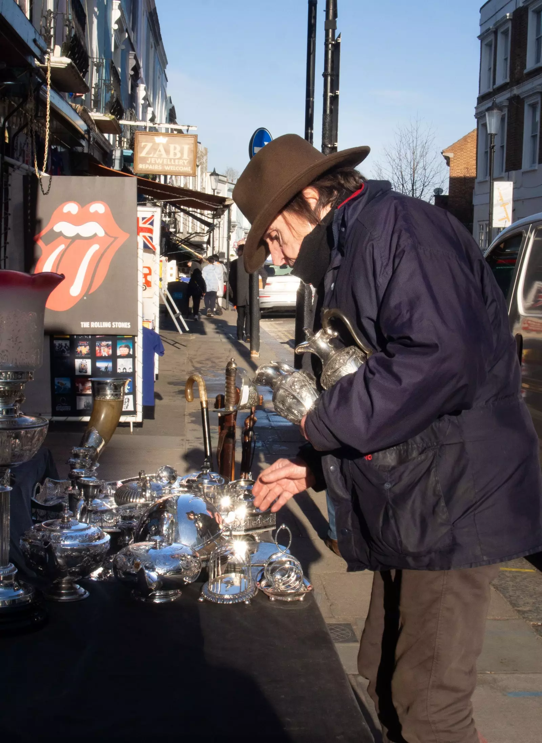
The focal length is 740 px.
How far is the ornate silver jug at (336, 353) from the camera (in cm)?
194.8
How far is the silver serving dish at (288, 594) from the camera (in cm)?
238.7
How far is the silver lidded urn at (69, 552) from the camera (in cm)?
225.0
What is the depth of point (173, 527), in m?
2.57
